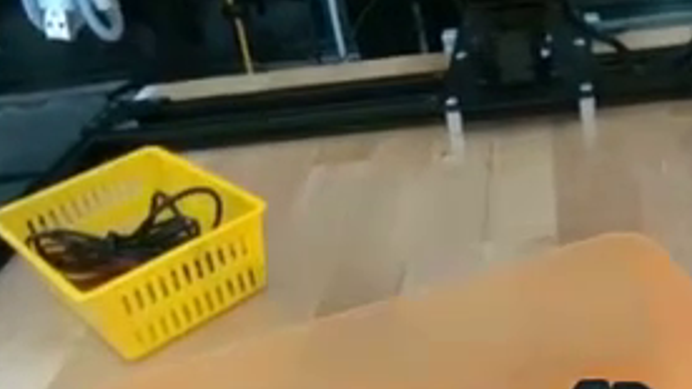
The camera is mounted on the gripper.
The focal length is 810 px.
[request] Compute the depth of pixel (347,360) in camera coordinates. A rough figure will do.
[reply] 14 in.
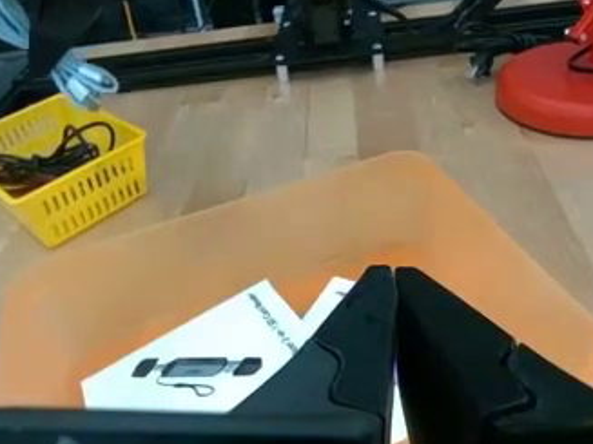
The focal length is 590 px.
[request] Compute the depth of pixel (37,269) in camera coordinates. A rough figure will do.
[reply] 14 in.
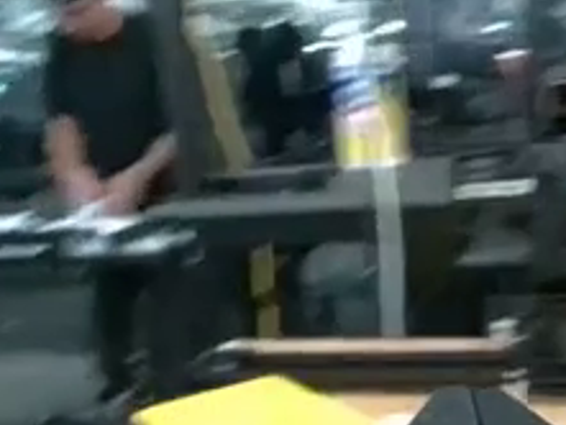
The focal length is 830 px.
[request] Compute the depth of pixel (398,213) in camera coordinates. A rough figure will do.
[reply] 44 in.
